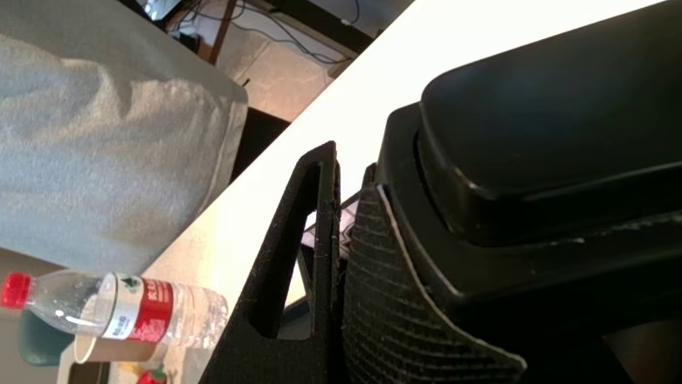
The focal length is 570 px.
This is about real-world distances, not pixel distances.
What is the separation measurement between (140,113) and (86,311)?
0.279m

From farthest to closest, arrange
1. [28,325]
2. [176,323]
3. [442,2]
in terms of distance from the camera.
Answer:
[28,325] > [176,323] > [442,2]

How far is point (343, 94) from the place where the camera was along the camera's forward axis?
54.4 cm

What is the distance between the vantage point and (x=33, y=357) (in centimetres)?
136.3

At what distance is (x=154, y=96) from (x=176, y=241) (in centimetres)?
19.7

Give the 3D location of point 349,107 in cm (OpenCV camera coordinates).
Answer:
(0.8, -7.8, 53.0)

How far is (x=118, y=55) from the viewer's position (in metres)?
0.709

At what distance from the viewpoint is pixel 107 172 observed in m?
0.739

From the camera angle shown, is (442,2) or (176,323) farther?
(176,323)

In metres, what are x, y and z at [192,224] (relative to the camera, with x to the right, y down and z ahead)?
(-0.196, 0.043, 0.746)

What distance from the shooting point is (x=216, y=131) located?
2.573 feet

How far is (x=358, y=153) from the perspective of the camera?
1.632ft

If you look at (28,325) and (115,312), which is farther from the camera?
(28,325)

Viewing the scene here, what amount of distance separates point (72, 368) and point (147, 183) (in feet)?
1.383

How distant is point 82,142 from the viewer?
704 millimetres

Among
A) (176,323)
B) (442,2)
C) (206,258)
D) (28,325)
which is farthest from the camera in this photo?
(28,325)

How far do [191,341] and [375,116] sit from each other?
0.307 m

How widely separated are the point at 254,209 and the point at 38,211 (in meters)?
0.330

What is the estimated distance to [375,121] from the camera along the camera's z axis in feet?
1.616

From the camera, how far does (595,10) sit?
348mm

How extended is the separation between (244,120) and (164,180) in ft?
0.453

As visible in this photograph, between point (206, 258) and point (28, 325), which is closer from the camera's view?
point (206, 258)

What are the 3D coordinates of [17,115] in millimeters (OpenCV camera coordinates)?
(-378, -89, 658)
